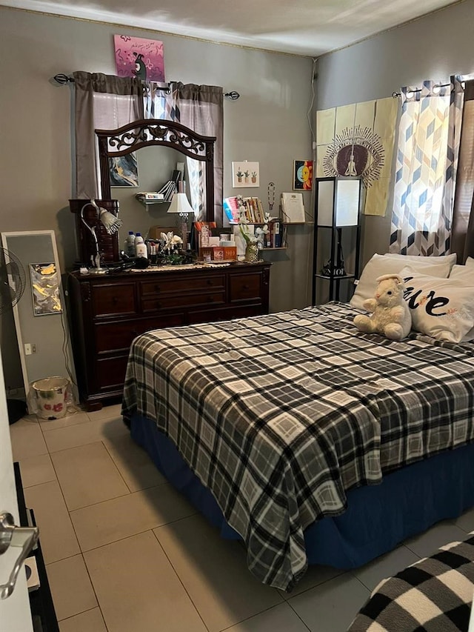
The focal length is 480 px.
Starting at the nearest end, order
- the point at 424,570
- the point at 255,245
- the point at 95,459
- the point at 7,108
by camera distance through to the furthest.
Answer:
the point at 424,570
the point at 95,459
the point at 7,108
the point at 255,245

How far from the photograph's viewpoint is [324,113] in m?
4.18

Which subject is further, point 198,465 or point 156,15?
point 156,15

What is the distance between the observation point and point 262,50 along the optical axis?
399 centimetres

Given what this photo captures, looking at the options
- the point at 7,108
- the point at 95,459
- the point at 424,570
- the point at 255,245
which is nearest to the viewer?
the point at 424,570

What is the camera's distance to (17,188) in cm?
330

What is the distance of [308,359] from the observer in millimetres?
2354

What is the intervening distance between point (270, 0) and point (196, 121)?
1.01 m

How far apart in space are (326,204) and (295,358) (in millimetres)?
1950

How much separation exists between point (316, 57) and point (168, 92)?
1468 mm

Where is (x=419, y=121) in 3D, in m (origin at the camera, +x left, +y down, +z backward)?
(-1.28, -1.36, -3.38)

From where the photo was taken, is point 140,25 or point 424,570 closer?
point 424,570

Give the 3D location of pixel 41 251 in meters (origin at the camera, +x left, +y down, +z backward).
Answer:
(1.35, -0.45, -3.33)

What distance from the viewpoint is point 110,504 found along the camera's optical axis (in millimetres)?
2324

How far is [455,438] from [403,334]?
2.23 feet

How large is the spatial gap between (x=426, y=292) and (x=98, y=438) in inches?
83.4

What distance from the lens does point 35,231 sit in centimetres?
334

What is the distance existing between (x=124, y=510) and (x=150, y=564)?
381 millimetres

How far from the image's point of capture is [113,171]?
11.6 ft

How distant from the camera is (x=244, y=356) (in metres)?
2.38

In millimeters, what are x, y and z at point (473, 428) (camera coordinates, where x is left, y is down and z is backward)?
(-1036, 493, -2111)

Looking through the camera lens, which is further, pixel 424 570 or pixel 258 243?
pixel 258 243

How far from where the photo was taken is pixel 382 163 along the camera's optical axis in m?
3.75
